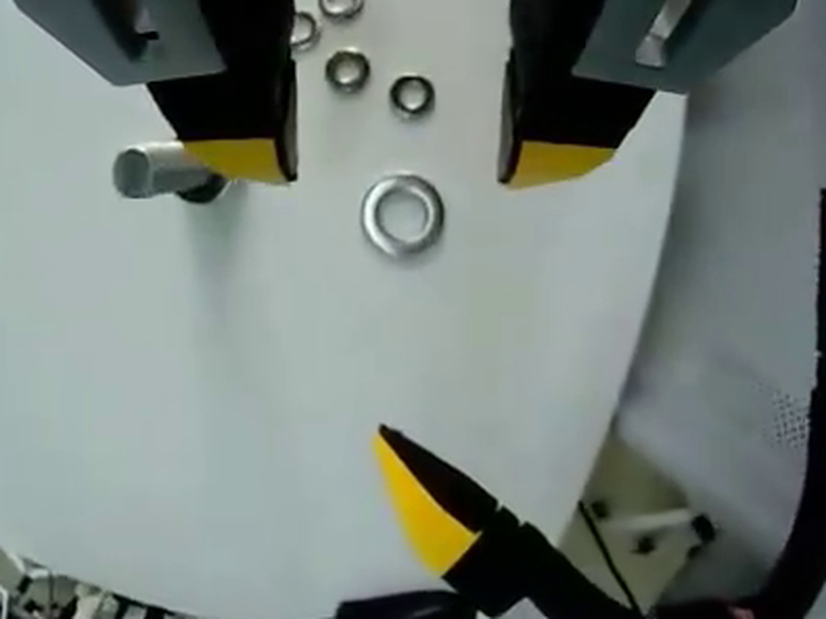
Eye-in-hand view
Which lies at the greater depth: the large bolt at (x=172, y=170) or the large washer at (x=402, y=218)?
The large washer is more distant.
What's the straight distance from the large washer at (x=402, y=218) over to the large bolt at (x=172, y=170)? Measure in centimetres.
Just about 10.0cm.
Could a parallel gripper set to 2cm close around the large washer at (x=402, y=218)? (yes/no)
no
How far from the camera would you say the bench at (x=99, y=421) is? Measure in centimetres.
23.5cm from the camera.
